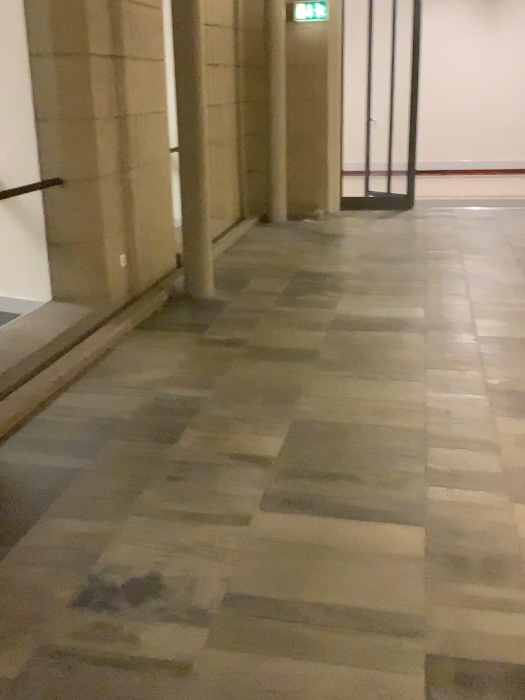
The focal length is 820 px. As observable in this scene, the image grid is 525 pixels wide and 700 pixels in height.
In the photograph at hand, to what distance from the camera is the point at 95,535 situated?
9.36 feet

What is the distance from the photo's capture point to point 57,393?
13.4 ft

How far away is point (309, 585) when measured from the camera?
8.43ft

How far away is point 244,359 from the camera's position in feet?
15.0

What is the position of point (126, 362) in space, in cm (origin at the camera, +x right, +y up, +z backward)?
(-76, -7, -453)

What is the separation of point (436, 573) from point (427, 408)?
4.51 ft

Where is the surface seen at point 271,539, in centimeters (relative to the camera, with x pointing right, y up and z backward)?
(3, -65, -283)

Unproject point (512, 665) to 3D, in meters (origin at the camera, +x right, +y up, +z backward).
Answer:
(0.66, -0.83, -2.21)

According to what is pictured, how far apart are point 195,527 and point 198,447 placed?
0.65 metres

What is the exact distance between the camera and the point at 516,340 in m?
4.83

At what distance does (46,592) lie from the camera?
253 cm

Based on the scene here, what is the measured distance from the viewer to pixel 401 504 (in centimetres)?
305

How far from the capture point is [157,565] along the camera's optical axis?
2674 mm

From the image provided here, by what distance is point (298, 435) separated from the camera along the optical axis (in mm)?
3614
